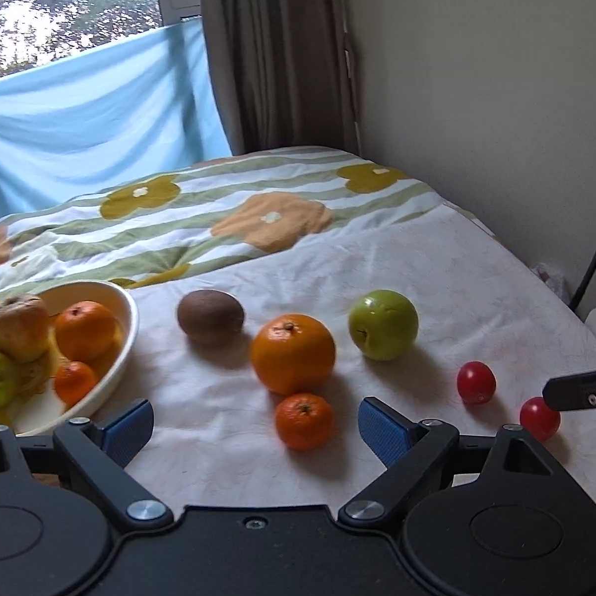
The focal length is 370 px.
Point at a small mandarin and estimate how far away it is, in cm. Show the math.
Pixel: (304, 420)
Edge pixels: (274, 422), (335, 422)
Apparent size = 335 - 274 = 61 px
Physical size ~ 3.8 cm
Depth = focal length * physical size / apparent size = 370 * 3.8 / 61 = 23.0 cm
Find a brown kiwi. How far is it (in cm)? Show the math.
Pixel: (210, 316)
Edge pixels: (176, 319), (244, 319)
Apparent size = 244 - 176 = 68 px
Physical size ~ 5.8 cm
Depth = focal length * physical size / apparent size = 370 * 5.8 / 68 = 31.6 cm
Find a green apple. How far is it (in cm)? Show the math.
Pixel: (384, 325)
Edge pixels: (383, 290), (383, 361)
Apparent size = 361 - 290 = 71 px
Physical size ~ 5.3 cm
Depth = focal length * physical size / apparent size = 370 * 5.3 / 71 = 27.6 cm
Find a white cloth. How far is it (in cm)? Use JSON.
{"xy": [437, 253], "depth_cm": 37.7}
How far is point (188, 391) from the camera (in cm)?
27.7
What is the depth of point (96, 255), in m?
0.864
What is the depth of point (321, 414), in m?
0.221
